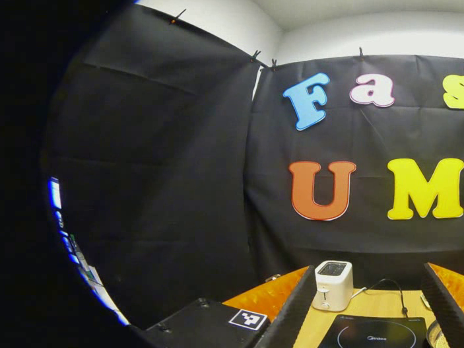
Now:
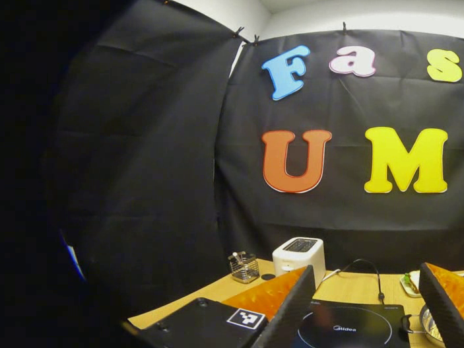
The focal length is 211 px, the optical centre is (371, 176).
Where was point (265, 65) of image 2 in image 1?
[286, 93]
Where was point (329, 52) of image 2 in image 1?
[348, 80]
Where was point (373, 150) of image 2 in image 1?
[395, 180]
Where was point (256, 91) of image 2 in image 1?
[279, 119]
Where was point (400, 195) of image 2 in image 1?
[421, 220]
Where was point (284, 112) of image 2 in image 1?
[309, 142]
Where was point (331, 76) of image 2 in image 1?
[352, 106]
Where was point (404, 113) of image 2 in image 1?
[423, 144]
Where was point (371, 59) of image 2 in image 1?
[389, 88]
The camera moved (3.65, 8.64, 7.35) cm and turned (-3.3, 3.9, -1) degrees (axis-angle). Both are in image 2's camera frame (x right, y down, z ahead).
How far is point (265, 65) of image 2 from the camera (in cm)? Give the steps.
Match in image 1: (286, 93)
Lens distortion: too large to triangulate
Depth ~ 86.2 cm
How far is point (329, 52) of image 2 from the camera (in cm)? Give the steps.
Match in image 1: (348, 80)
Lens distortion: too large to triangulate
Depth ~ 90.3 cm
